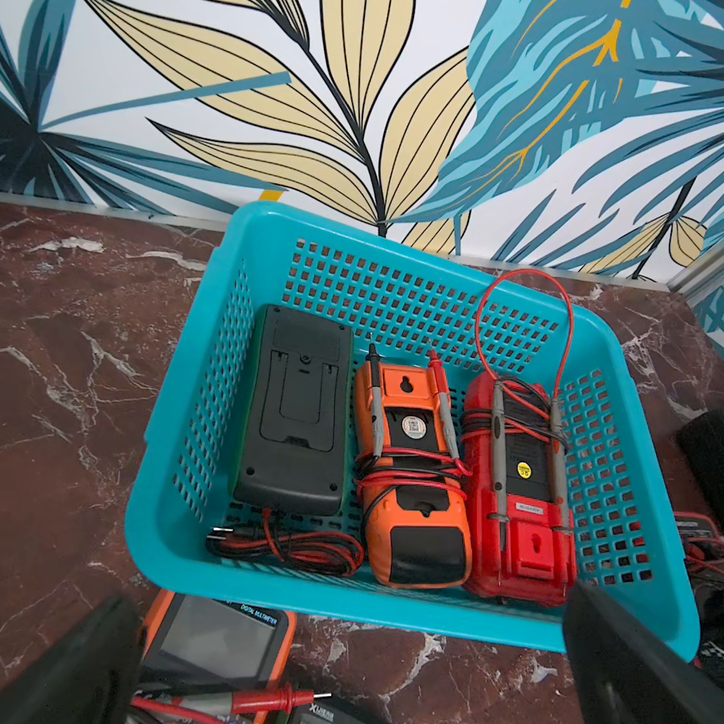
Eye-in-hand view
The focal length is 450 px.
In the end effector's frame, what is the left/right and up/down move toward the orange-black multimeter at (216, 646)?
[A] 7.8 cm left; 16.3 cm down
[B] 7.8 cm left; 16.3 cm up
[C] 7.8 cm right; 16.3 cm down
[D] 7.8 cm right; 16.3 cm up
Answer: A
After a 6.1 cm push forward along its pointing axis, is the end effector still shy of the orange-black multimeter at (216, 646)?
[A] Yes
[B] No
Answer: A
